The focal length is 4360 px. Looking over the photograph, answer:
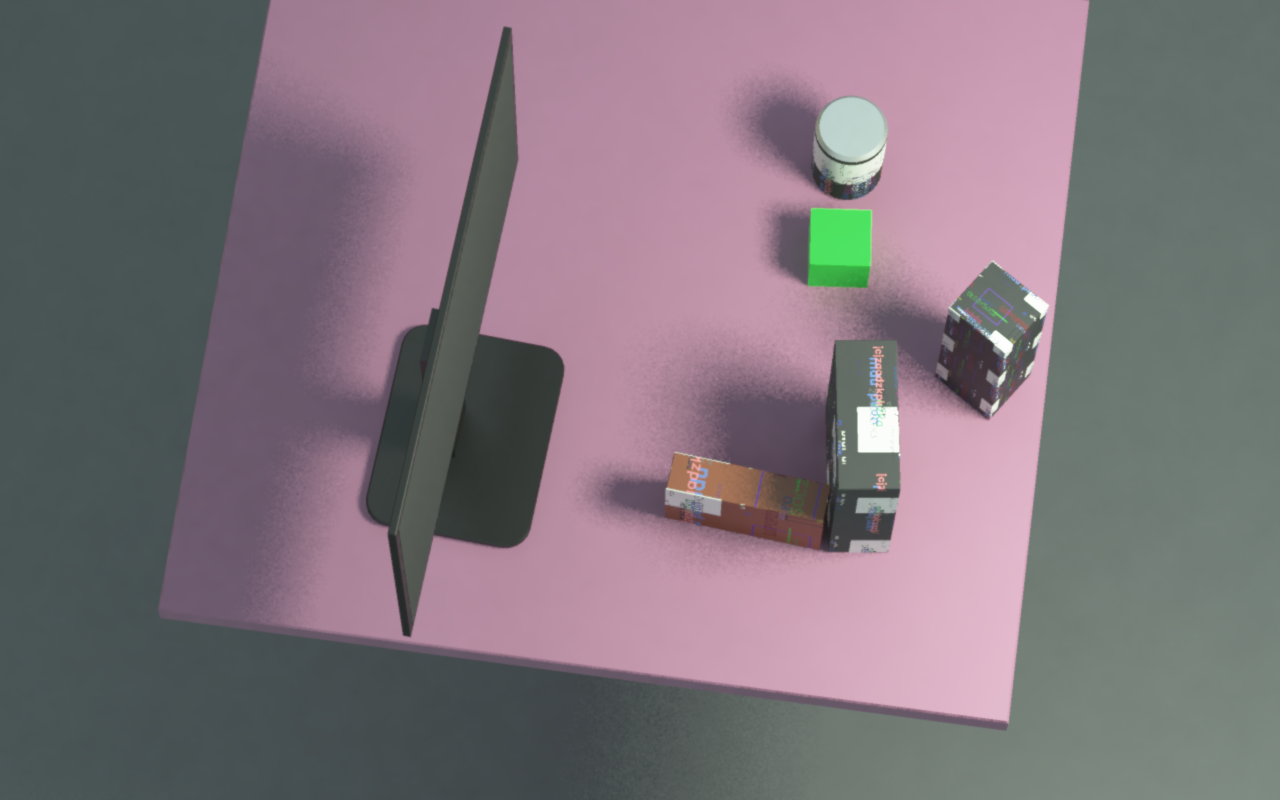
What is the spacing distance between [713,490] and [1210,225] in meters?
1.276

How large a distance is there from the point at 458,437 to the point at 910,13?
675mm

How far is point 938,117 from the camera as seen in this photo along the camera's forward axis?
15.003 ft

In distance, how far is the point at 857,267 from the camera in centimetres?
445.4

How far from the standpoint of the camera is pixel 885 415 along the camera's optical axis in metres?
4.247

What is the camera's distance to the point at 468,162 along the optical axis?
455.2 centimetres

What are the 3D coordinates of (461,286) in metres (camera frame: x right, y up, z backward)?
(-0.168, 0.107, -4.094)

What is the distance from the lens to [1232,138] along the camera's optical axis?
5.438 meters

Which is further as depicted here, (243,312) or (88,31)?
(88,31)

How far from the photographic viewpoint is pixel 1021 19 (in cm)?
461.2

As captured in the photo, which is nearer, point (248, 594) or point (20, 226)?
point (248, 594)

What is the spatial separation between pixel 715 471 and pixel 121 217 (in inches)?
51.46

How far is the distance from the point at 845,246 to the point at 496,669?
96.0 centimetres

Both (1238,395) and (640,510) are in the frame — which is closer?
(640,510)

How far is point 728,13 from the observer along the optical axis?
181.58 inches

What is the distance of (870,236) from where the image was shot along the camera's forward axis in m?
4.460

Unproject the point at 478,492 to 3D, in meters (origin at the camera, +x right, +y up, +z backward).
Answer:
(-0.164, -0.094, -4.417)
